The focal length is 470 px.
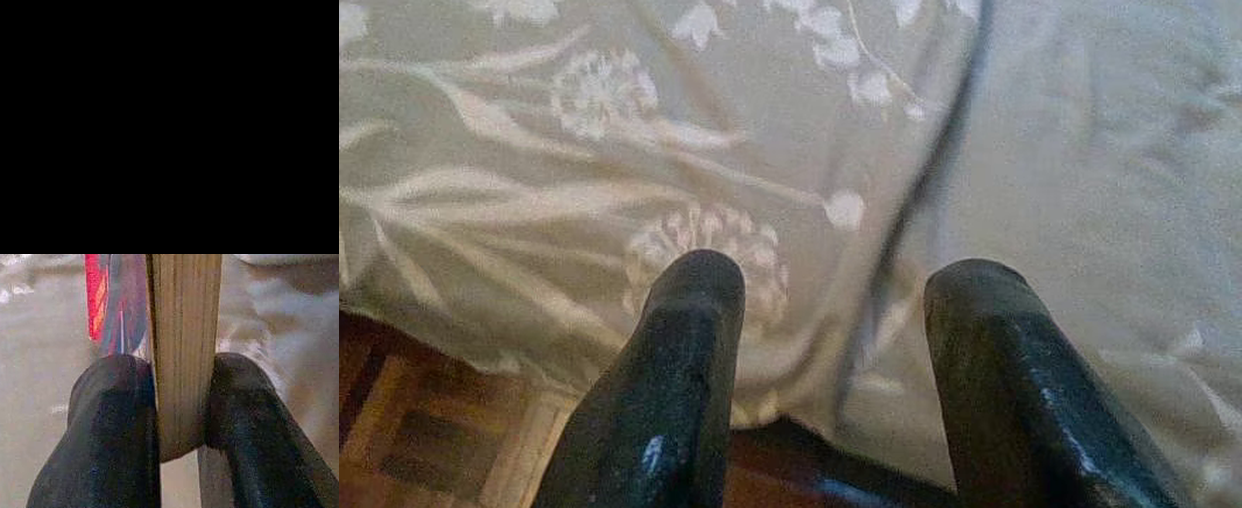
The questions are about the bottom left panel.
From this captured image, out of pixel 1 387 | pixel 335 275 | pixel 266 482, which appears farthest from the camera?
pixel 1 387

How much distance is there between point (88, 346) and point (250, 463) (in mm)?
216

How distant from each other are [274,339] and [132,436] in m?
0.201

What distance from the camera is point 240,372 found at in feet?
0.272

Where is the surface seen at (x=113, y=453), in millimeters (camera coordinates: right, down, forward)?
(-8, 10, 65)

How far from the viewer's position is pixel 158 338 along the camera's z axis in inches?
2.91

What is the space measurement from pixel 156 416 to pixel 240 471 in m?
0.017

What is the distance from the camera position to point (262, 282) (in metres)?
0.266

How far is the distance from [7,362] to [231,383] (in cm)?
21.6

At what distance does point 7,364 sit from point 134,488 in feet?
0.744

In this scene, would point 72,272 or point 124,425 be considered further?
point 72,272

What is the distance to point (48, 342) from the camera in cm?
27.3

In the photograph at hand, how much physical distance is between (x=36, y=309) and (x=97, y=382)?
22.1 centimetres

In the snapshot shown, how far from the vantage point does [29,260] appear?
29.8 cm

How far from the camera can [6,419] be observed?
25.6 centimetres

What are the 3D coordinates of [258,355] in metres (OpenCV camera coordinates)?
(0.050, -0.015, 0.267)

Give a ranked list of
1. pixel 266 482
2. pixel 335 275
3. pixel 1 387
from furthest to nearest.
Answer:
1. pixel 1 387
2. pixel 335 275
3. pixel 266 482

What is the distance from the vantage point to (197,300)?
72 millimetres

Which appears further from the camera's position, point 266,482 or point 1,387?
point 1,387

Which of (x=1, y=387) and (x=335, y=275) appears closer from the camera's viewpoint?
(x=335, y=275)

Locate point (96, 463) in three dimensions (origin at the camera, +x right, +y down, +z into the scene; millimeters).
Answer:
(-10, 11, 64)

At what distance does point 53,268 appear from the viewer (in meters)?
0.296

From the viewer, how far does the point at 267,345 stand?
26.4 centimetres
